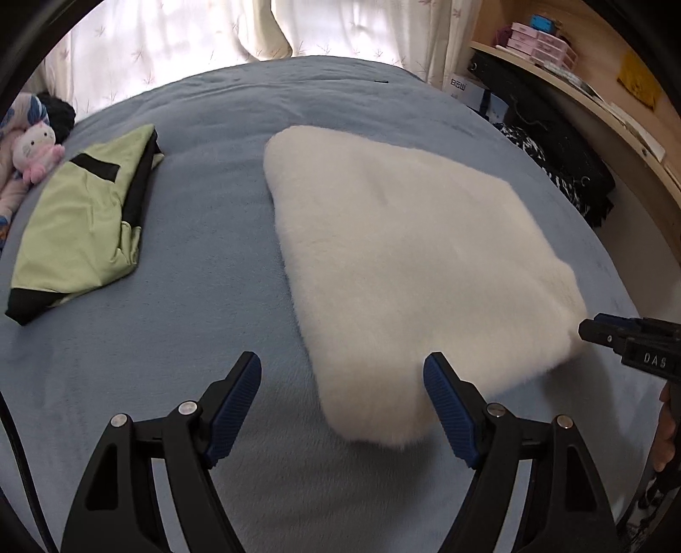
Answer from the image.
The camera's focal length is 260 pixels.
Input: Where along the depth axis is the blue bed cover at (170, 340), counting from the camera? In cm, please.
Output: 17.9 cm
